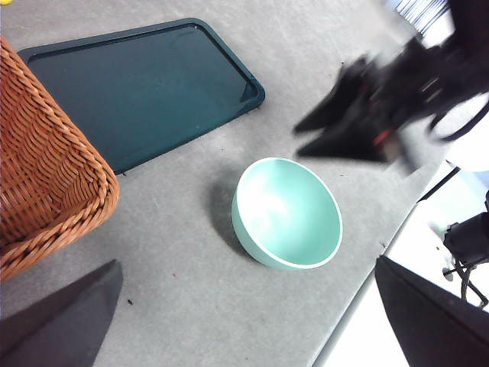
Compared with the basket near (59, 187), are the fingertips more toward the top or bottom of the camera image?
Bottom.
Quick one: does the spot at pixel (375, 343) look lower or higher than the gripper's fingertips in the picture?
Lower.
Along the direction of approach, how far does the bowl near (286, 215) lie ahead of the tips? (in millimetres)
264 millimetres.
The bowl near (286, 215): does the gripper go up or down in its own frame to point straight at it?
Down.
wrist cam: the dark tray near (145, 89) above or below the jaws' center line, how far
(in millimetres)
32 millimetres up.
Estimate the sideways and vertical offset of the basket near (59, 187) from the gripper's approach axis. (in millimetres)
157 millimetres to the left, then 32 millimetres down.
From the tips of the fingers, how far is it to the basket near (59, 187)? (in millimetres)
228 millimetres.
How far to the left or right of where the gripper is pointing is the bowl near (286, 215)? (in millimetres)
41 millimetres to the right.
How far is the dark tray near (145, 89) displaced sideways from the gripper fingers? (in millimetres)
122 millimetres to the left.
